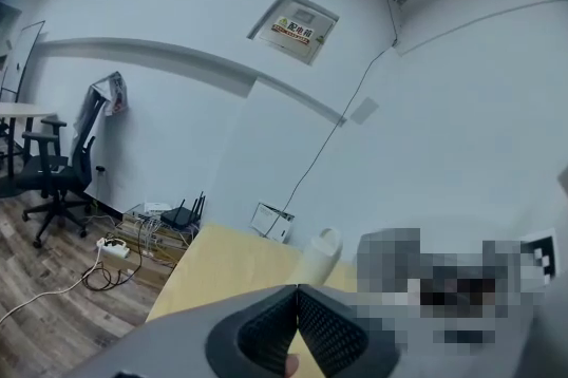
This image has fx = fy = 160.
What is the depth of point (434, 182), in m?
0.437
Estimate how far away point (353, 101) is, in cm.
92.1
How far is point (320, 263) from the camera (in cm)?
24.3
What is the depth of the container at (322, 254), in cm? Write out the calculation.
Real span ~ 5.5 cm
Opposite edges: (303, 251), (333, 268)
Apparent span = sqrt((333 - 303)**2 + (268 - 251)**2) = 34 px
Depth = focal length * real span / apparent span = 160 * 5.5 / 34 = 25.9 cm
